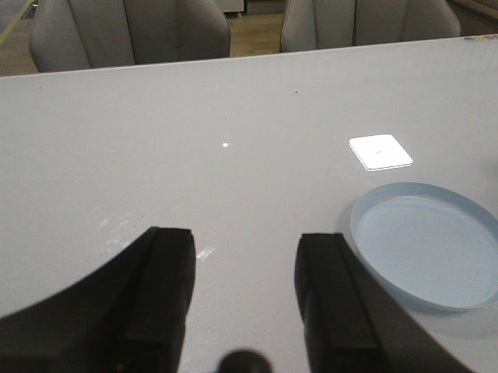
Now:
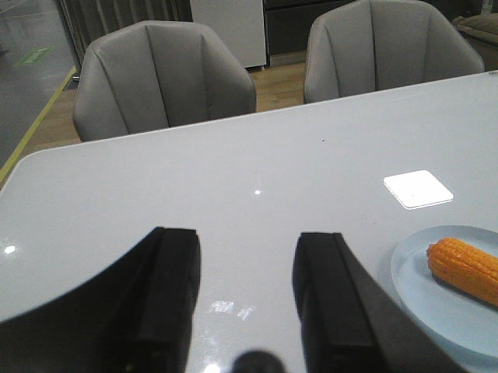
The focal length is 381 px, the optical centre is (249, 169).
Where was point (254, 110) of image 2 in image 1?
[228, 55]
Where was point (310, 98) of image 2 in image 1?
[287, 48]
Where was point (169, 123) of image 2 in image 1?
[135, 60]
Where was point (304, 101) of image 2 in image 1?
[280, 51]
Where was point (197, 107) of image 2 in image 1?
[167, 47]
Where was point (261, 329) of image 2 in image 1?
[219, 271]
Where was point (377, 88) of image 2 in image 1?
[353, 43]
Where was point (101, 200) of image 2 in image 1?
[59, 135]
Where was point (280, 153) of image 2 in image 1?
[251, 101]
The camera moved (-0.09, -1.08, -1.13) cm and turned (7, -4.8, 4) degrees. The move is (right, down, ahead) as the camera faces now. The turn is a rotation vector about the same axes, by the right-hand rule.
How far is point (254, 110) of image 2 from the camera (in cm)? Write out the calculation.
Match in image 1: (228, 55)
Lens distortion: small
Corrected for the turn = (228, 55) rotated by (-7, 4.8, -4) degrees = (254, 105)
Parallax in y = 105 − 110 = -5 px, too small to triangulate
Depth ≈ 107.0 cm
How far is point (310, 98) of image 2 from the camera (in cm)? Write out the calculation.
Match in image 1: (287, 48)
Lens distortion: small
Corrected for the turn = (287, 48) rotated by (-7, 4.8, -4) degrees = (311, 93)
Parallax in y = 93 − 98 = -5 px, too small to triangulate
Depth ≈ 98.2 cm
